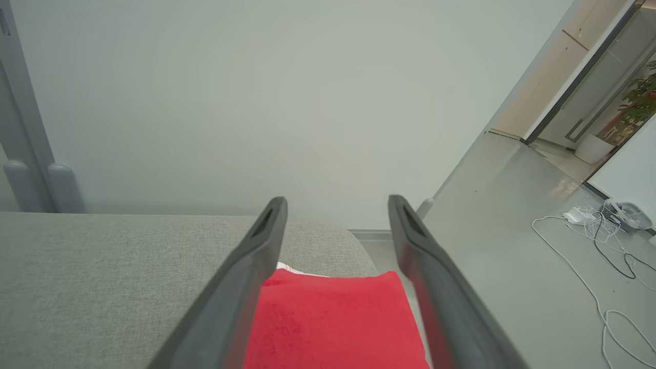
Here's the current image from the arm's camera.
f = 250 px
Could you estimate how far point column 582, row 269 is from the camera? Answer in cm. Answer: 131.1 cm from the camera.
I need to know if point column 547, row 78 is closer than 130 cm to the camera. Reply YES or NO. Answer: NO
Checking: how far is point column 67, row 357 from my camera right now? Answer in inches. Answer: Maybe 7.0 in.
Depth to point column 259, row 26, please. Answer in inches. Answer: It's 17.2 in away.
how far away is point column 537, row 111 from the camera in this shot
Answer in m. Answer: Looks like 3.114 m.
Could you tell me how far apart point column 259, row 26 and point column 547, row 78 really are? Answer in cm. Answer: Around 363.7 cm.
